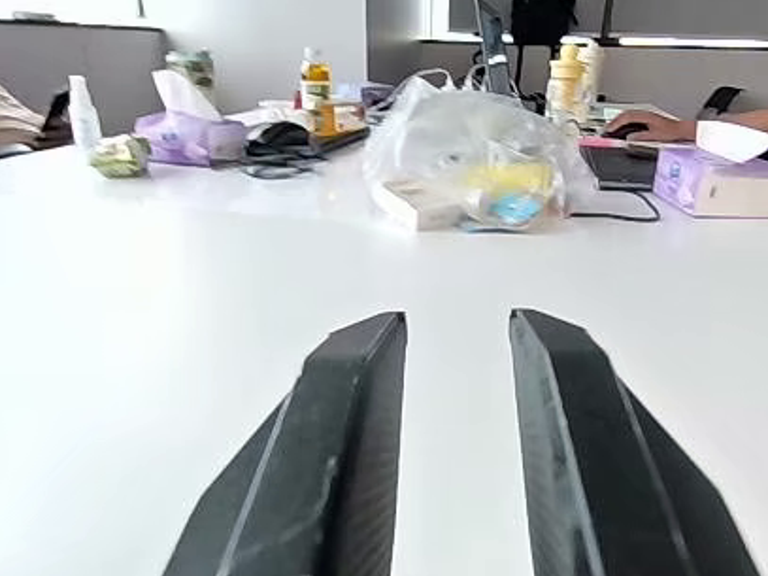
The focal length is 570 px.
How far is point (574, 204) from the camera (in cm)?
66.5
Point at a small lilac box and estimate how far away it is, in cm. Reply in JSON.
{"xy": [701, 182], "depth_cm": 67.7}
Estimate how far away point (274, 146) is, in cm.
93.1
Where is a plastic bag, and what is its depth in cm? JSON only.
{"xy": [470, 148], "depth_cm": 64.4}
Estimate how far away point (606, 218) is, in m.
0.655
